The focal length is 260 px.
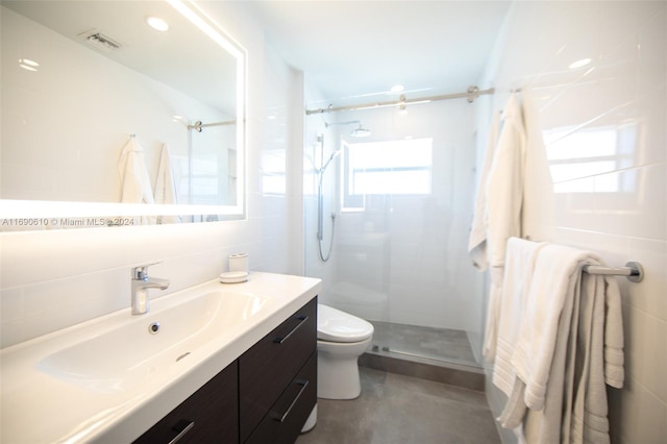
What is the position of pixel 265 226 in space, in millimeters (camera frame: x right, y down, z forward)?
(-456, 31, 1764)

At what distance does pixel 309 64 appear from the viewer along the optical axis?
203 cm

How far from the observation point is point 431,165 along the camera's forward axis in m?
2.44

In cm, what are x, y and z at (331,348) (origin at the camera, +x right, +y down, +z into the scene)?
(-1, 79, 166)

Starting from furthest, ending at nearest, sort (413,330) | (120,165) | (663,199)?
1. (413,330)
2. (120,165)
3. (663,199)

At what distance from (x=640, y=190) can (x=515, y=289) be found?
0.53m

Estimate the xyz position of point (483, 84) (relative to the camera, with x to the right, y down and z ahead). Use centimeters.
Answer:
(120, -110, 212)

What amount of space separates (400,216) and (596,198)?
1796mm

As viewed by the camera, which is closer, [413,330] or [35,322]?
[35,322]

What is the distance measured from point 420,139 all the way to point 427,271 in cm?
124

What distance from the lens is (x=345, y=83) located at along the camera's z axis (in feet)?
7.71

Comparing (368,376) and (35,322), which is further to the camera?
(368,376)

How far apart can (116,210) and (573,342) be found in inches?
55.5

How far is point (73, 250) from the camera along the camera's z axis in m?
0.75

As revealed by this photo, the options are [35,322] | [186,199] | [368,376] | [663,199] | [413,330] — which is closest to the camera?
[663,199]

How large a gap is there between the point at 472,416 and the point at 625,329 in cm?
135

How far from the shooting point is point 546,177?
1.08 metres

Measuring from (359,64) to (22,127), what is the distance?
1930 mm

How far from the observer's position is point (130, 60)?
93 cm

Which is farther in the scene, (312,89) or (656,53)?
(312,89)

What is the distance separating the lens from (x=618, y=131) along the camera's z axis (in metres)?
0.68

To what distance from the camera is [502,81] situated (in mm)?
1616

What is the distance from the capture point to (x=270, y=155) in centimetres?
179
